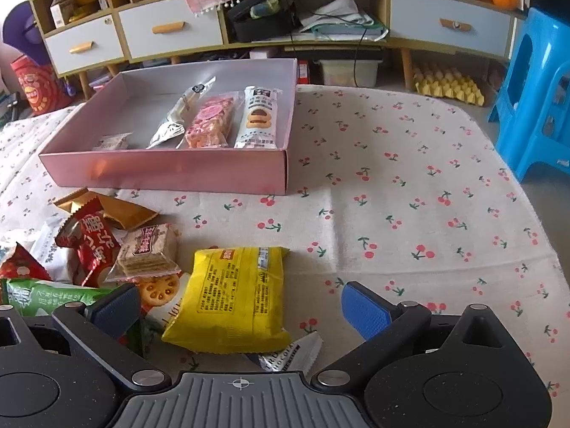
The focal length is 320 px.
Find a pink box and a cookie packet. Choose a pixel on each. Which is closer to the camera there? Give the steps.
Pink box: pixel (136, 99), depth ~ 41.7 cm
Cookie packet: pixel (261, 108), depth ~ 29.8 cm
Depths: 29.8 < 41.7
Answer: cookie packet
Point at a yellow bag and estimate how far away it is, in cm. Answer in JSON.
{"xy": [233, 302], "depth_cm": 15.1}
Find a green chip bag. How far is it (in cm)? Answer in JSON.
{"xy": [34, 298], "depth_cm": 14.9}
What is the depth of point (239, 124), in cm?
29.5
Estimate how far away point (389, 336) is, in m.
0.070
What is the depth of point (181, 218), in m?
0.250
